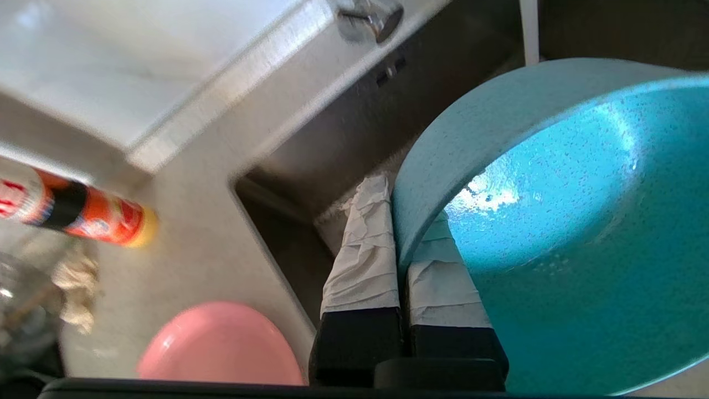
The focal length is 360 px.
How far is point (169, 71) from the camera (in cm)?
41.3
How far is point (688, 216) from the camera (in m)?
0.144
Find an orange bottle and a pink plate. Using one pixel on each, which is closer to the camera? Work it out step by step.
Orange bottle: pixel (47, 201), depth ~ 33.3 cm
Pink plate: pixel (220, 344), depth ~ 36.7 cm
Compare the depths: 33.3 < 36.7
Answer: orange bottle
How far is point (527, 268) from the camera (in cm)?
18.0
